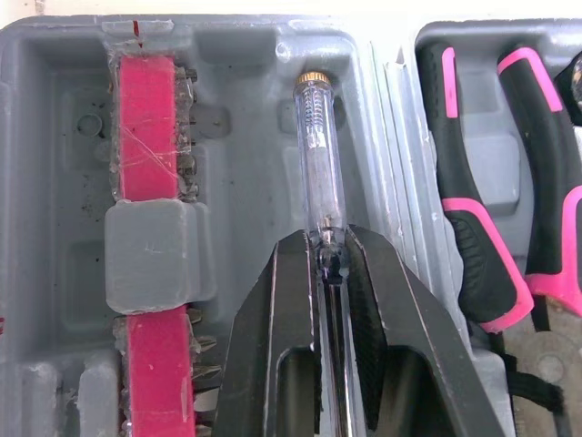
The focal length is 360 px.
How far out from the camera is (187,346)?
0.291 feet

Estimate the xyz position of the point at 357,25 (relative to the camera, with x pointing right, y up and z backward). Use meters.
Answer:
(0.020, 0.058, -0.106)

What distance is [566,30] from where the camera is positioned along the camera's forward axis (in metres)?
0.116

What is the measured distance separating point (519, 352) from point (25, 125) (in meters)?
0.155

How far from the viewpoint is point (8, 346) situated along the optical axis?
8.4 cm

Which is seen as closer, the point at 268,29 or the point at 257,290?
the point at 257,290

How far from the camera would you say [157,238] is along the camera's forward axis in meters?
0.088

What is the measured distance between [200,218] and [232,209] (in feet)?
0.043

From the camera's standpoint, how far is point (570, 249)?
102 mm

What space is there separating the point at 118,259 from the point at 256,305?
0.134 feet

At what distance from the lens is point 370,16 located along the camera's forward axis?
0.107m

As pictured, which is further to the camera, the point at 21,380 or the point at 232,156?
the point at 232,156

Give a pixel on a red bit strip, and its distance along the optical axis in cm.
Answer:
(146,127), 9.7 cm

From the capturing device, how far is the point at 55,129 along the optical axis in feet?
0.355

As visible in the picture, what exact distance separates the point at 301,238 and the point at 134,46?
7.3 cm

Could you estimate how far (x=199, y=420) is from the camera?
0.089 metres

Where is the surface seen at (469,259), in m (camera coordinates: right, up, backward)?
(0.050, -0.012, -0.098)

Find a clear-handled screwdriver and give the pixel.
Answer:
(320, 155)
